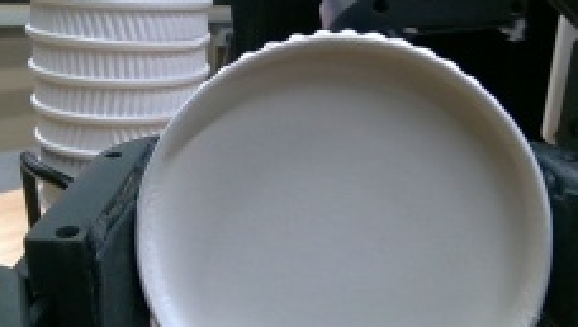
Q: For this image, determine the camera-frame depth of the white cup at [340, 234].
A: 89 millimeters.
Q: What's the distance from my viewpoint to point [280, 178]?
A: 89 millimeters.
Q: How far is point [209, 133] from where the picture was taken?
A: 88 millimeters.
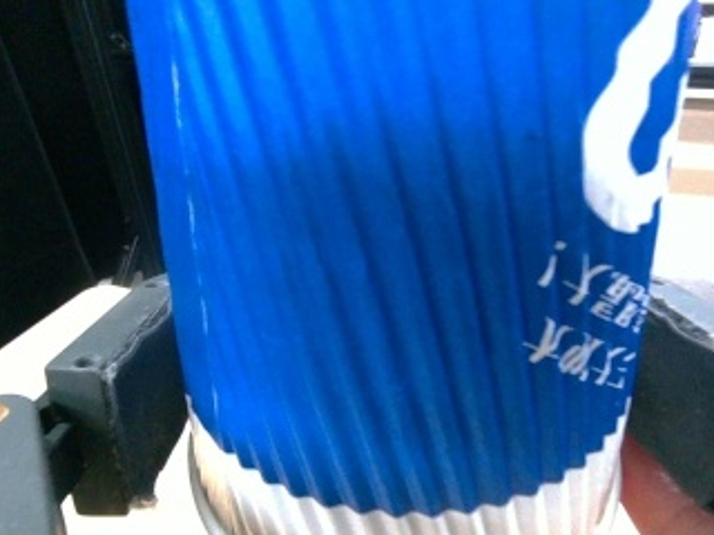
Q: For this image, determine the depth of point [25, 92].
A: 1063 millimeters.
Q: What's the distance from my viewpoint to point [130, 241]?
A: 1372 millimeters.
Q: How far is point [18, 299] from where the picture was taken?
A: 1118 millimeters.
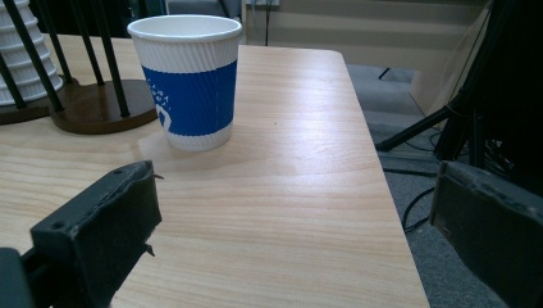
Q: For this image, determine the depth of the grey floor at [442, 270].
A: 887 millimeters.
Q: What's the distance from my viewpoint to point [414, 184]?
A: 1220 millimeters.
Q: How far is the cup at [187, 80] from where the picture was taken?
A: 187 millimeters.
